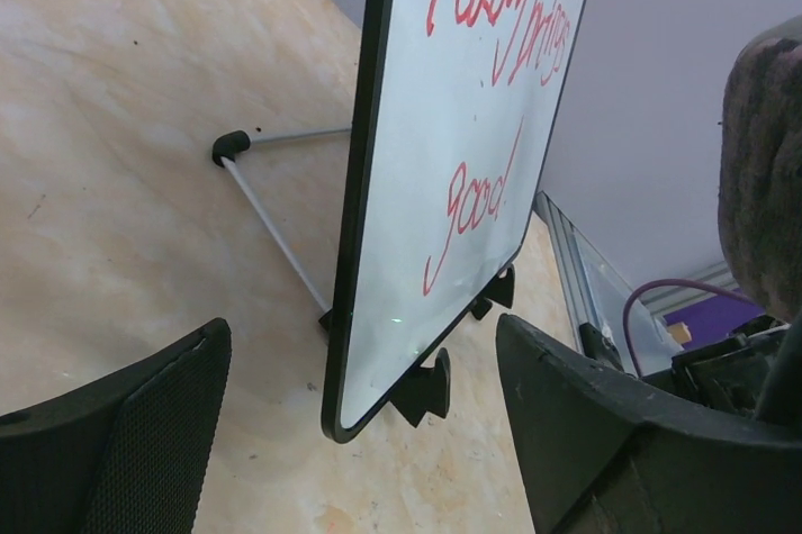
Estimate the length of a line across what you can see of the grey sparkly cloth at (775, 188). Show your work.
True size ~ 12.9 cm
Edges: (775, 28), (775, 316)
Apparent size = 316 - 28 = 288 px
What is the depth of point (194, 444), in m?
0.116
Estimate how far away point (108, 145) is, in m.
0.201
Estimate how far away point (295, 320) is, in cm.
23.1
